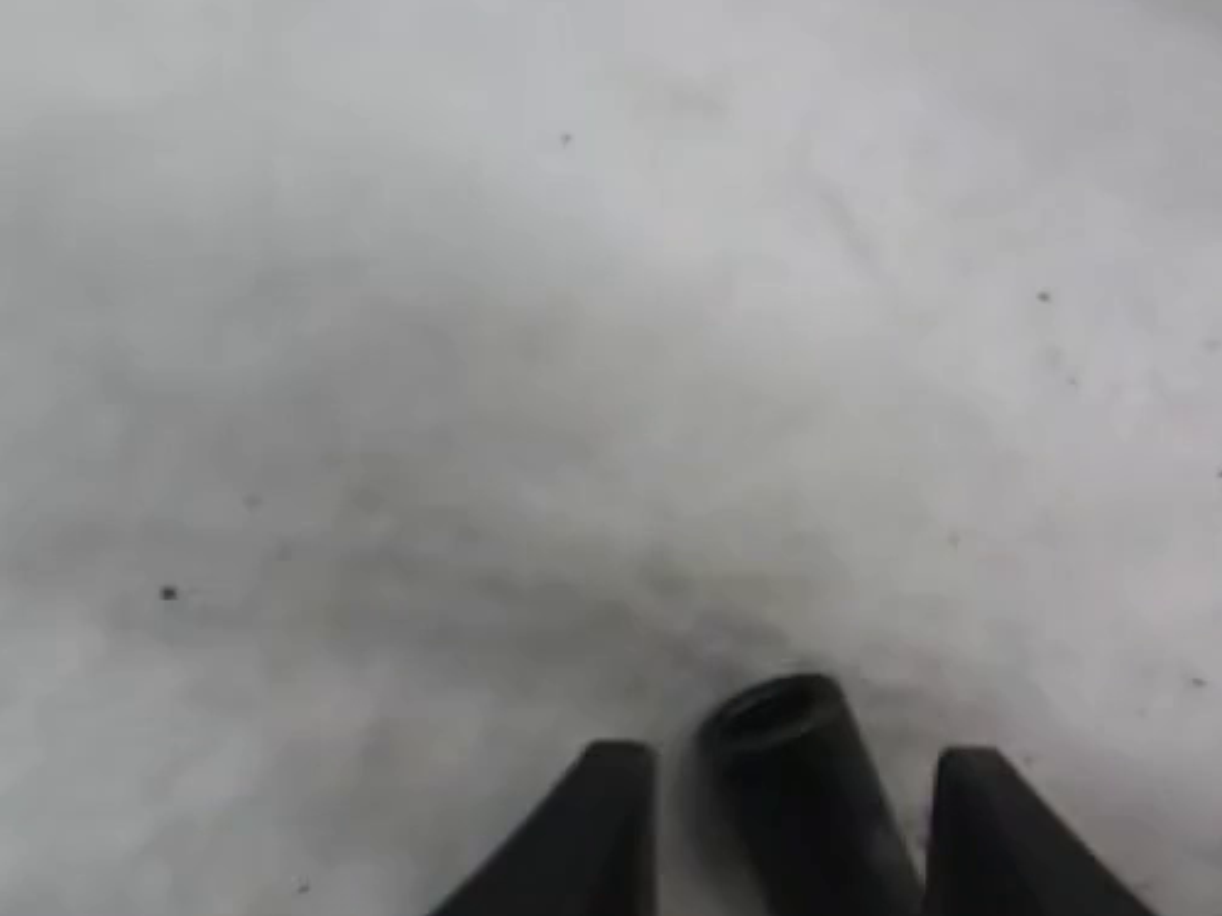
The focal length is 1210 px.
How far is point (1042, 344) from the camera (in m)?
0.166
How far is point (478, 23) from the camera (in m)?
0.131
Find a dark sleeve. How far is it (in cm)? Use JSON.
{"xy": [814, 836], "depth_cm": 13.3}
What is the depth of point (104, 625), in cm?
11.7
